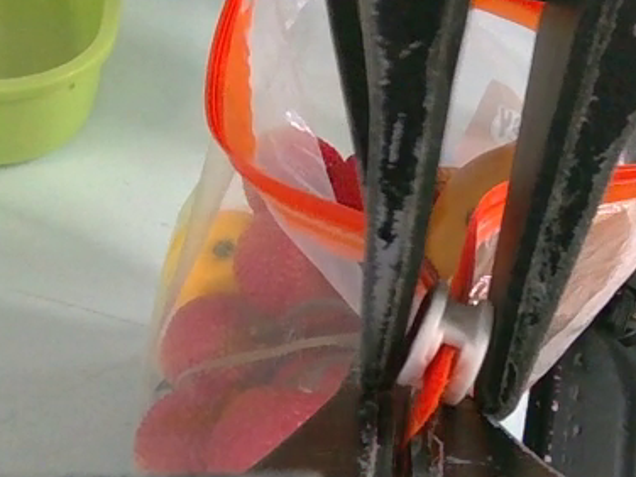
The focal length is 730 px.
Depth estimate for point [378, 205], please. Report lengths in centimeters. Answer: ~9.2 centimetres
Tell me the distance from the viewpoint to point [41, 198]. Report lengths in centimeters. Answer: ~43.9 centimetres
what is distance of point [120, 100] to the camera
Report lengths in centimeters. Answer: ~49.8 centimetres
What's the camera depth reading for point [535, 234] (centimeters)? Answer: ~8.8 centimetres
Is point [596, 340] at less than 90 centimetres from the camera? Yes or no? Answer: yes
